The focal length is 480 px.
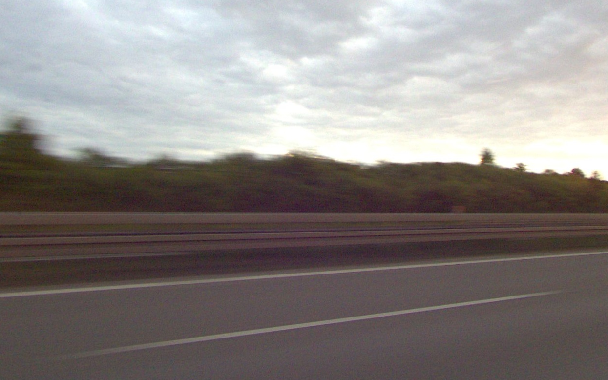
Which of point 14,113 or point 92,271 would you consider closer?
point 92,271

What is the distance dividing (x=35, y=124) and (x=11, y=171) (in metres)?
3.65

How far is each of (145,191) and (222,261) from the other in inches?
1044

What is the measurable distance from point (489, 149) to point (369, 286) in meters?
66.7

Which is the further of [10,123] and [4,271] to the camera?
[10,123]

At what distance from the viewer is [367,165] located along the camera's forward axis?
5738 cm

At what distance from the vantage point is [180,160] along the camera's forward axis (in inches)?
1677

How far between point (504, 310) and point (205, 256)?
739 centimetres

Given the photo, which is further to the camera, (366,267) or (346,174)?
(346,174)

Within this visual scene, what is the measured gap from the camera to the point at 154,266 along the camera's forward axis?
33.1 feet

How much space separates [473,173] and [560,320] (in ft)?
193

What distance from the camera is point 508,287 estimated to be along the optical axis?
28.0 ft

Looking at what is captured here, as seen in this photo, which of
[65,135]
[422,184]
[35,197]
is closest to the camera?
[35,197]

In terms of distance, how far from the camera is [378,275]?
10.0 meters

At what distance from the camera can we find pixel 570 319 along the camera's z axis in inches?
246

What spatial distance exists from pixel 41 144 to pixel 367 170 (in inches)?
1392

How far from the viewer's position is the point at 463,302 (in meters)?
7.23

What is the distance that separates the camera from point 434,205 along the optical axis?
166ft

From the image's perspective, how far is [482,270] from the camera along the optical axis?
35.0ft

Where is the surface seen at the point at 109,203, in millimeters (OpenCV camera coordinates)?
(-15308, 1030, 38332)

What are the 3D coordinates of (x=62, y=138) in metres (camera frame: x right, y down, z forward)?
(-23.22, -4.76, 47.15)

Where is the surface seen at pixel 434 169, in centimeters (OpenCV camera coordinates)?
(1616, -246, 5902)

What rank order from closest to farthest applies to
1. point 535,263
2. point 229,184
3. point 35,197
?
1. point 535,263
2. point 35,197
3. point 229,184
